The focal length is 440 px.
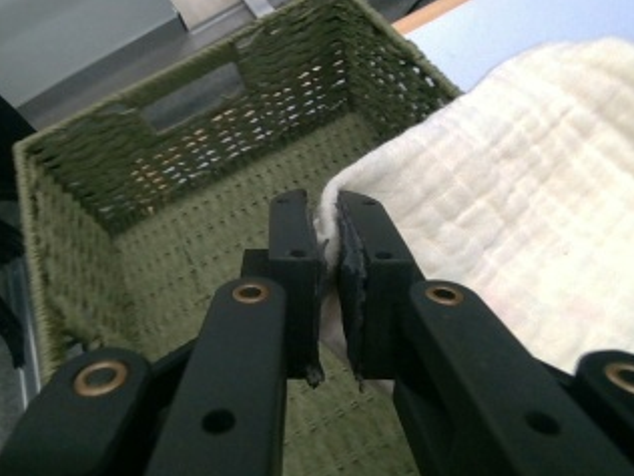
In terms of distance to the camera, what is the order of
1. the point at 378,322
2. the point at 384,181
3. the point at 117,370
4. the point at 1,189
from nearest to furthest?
the point at 117,370
the point at 378,322
the point at 384,181
the point at 1,189

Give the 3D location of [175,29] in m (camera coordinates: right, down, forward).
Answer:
(-0.514, -0.757, 1.550)

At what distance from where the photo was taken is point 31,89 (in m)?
1.485

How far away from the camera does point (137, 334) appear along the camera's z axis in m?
0.332

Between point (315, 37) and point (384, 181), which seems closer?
point (384, 181)

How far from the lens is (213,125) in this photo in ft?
1.172

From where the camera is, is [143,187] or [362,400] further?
[143,187]

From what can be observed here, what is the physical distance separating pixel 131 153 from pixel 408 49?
0.222 metres

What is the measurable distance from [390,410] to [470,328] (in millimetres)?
230

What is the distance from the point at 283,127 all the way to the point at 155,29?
1408 millimetres

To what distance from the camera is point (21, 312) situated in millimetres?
1072

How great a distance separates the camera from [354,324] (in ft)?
0.291

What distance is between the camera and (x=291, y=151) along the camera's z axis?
38.9cm

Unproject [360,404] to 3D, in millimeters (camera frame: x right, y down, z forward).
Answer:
(27, 107, 280)

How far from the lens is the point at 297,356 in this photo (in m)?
0.086

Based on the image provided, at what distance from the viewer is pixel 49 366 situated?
20.7 centimetres

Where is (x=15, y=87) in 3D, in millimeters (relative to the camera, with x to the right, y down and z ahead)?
(-1055, -526, 1455)

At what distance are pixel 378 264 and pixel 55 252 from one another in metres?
0.255

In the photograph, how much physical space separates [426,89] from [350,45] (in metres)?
0.103

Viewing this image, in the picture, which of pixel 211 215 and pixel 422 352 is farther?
pixel 211 215

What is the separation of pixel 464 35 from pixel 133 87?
0.309 m

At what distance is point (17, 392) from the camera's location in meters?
0.982

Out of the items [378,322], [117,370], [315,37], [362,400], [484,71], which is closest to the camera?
[117,370]
